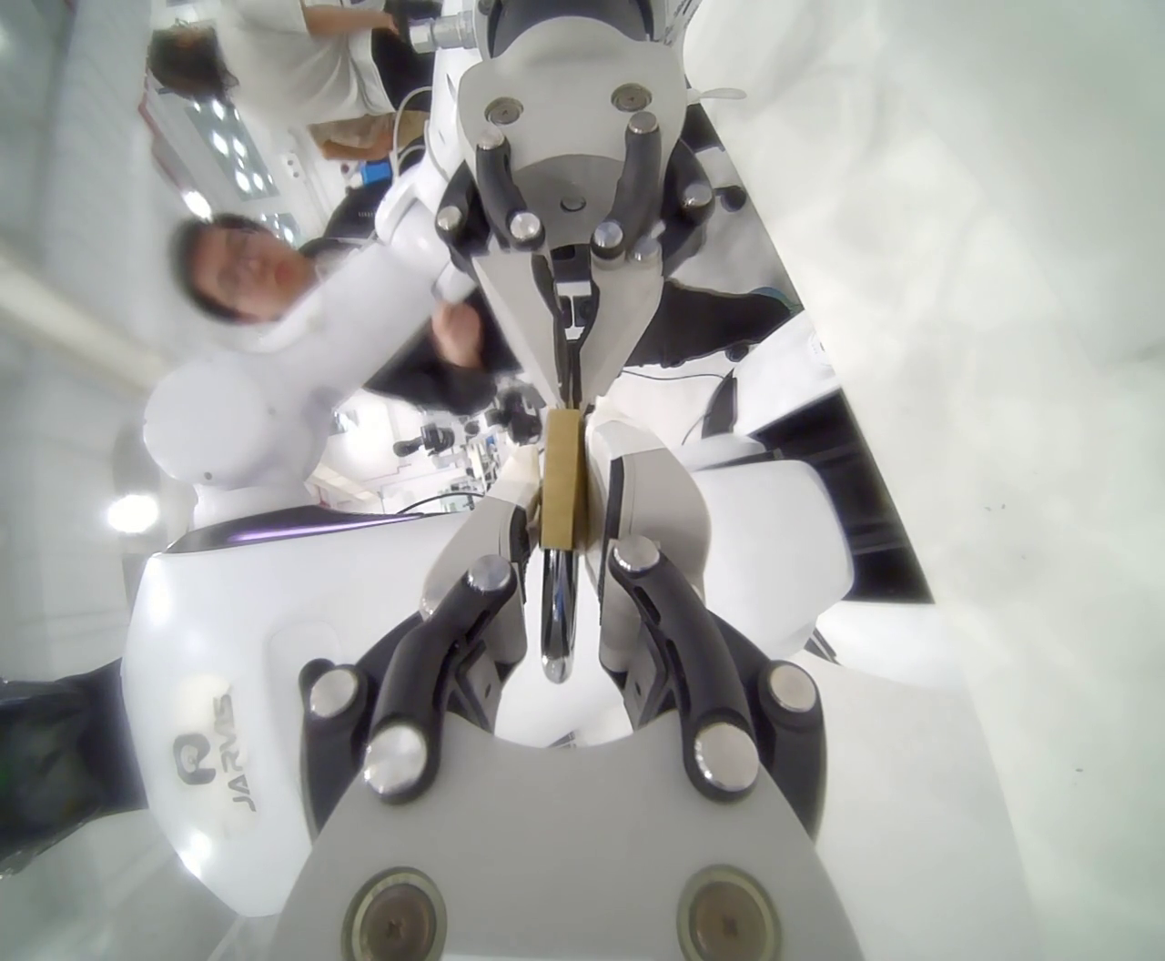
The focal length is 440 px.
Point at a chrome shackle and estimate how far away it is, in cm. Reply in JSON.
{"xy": [556, 619], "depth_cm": 10.3}
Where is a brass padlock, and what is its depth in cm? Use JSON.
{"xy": [563, 477], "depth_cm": 10.6}
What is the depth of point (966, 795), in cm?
95.0
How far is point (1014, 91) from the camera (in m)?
0.173
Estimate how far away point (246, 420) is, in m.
0.353
